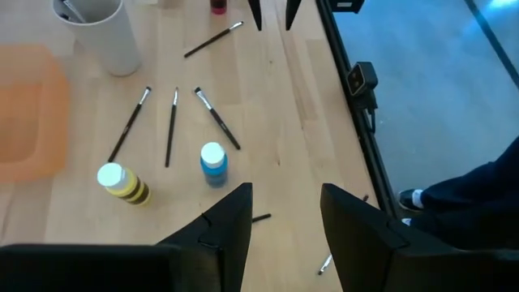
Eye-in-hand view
Which side of the cup at pixel [103, 33], right or left in the camera view, faces away from the blue bottle at pixel [213, 156]?
left
Is a small leftward camera yaw a good way to centre the yellow striped bottle at pixel [117, 178]?
yes
Pulling the cup at pixel [103, 33] to centre it in the picture: is the leading edge its left or right side?
right
Once the picture is given a quarter turn to the left, is the blue bottle at pixel [213, 156] positioned higher or lower than the yellow striped bottle at pixel [117, 178]?
higher
